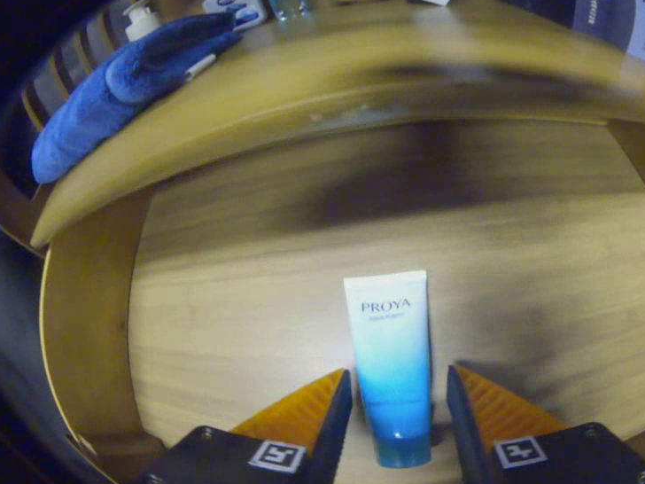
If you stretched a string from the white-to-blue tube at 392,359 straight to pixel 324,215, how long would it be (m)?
The segment joining the white-to-blue tube at 392,359 and pixel 324,215 has a length of 0.125 meters.
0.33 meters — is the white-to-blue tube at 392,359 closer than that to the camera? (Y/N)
Y
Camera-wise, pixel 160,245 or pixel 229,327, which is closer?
Measured from the camera, the closer of pixel 160,245 and pixel 229,327 is pixel 229,327.
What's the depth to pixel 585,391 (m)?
From the viewpoint of this photo, pixel 585,391 is 0.100 meters away.
